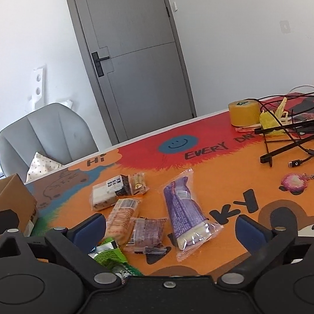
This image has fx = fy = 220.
Query: depth of the brown-patterned packet @ [147, 232]
Round it. Use a full sentence.
Result: The z-distance from the camera to the brown-patterned packet @ [147, 232] is 0.25 m.
Query: Roughly how far is the long purple snack pack @ [185, 213] from the brown-patterned packet @ [147, 232] in the actual scene? Round it. Use a full sentence.
Result: The estimated distance from the brown-patterned packet @ [147, 232] to the long purple snack pack @ [185, 213] is 0.05 m.
Query: For this image, determine the depth of the long purple snack pack @ [185, 213]. Round it. Use a full sentence.
Result: From the viewpoint of this photo, the long purple snack pack @ [185, 213] is 0.25 m away.
Query: Could you estimate how far the spot at pixel [225, 68] is from the camera? Round it. Use a full sentence.
Result: In this image, the depth of the spot at pixel [225, 68] is roughly 1.22 m.
Query: 0.11 m: is the spot at pixel [254, 216] farther than that from the camera? Answer yes or no.
Result: yes
Query: How far off is the pink charm @ [295, 182] from the spot at pixel [178, 90]? Round it. Use a full sentence.
Result: The spot at pixel [178, 90] and the pink charm @ [295, 182] are 1.85 m apart.
